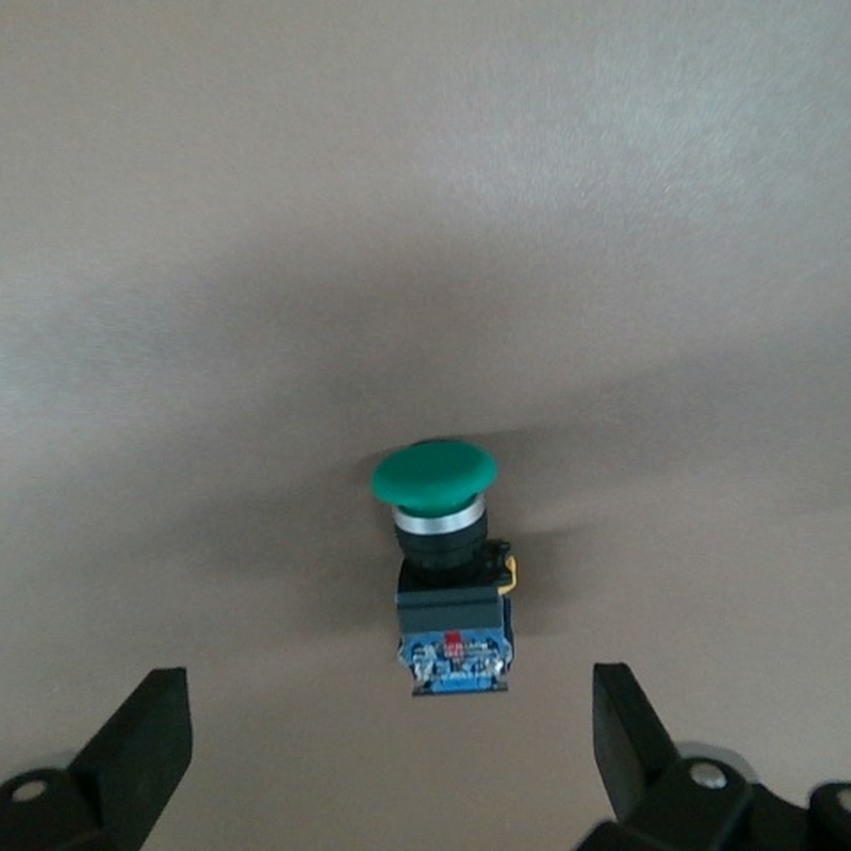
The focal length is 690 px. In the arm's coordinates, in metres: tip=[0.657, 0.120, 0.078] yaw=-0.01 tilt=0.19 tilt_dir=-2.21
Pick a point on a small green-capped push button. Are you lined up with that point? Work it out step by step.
Small green-capped push button: at (435, 477)
Where the gripper would land: (421, 567)
Offset right in the image ≈ 0.005 m
Offset up in the image ≈ 0.029 m
Image right, in the arm's axes = (cos(yaw), sin(yaw)) = (cos(-0.01), sin(-0.01)) = (1.000, -0.010)
Image up, in the arm's axes = (-sin(yaw), cos(yaw)) = (0.010, 1.000)
Move = offset right * image right + offset up * image up = 0.005 * (1.000, -0.010) + 0.029 * (0.010, 1.000) = (0.005, 0.029) m
Goal = tip + move = (0.657, 0.120) + (0.005, 0.029) = (0.662, 0.149) m
Length of the move = sqrt(0.005^2 + 0.029^2) = 0.029 m
Lined up (within 0.02 m)? 0.029 >= 0.02, so no
